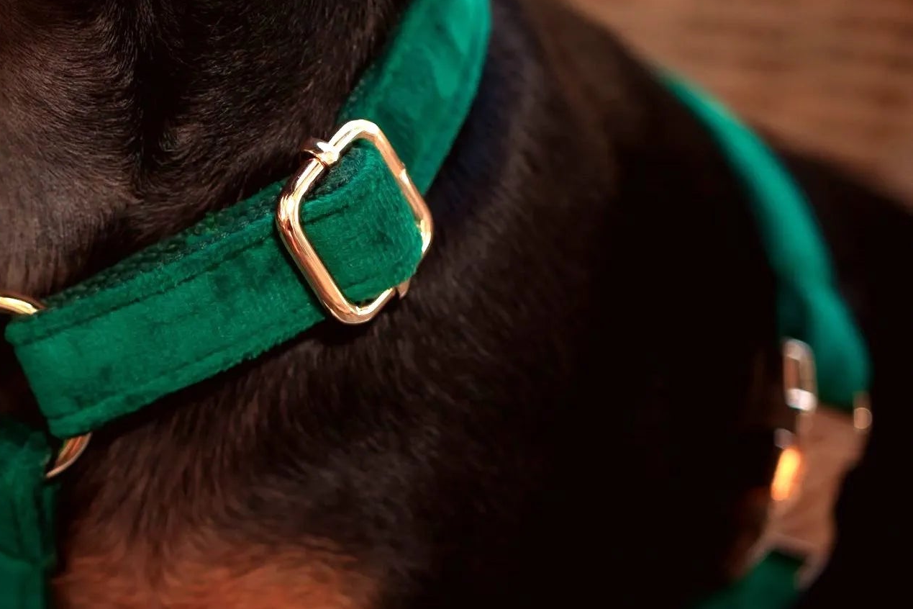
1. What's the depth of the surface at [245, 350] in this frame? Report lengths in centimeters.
47.5 centimeters
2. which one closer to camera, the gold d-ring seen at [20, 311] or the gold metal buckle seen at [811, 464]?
The gold d-ring
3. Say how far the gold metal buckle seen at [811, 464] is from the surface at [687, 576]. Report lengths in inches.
1.4 inches
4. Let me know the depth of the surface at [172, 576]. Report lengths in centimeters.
49.4 centimeters
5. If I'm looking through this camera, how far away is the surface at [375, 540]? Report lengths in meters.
0.494 meters
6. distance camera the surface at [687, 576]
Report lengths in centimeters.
58.0 centimeters
